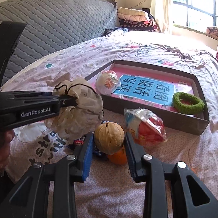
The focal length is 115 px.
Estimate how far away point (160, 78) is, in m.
0.333
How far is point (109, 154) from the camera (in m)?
0.112
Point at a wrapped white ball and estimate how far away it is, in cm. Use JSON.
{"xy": [108, 84], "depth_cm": 25.1}
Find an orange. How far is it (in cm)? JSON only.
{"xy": [117, 157], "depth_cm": 14.7}
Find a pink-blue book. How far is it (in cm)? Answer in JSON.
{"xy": [144, 89], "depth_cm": 28.4}
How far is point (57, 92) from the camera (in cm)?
15.8
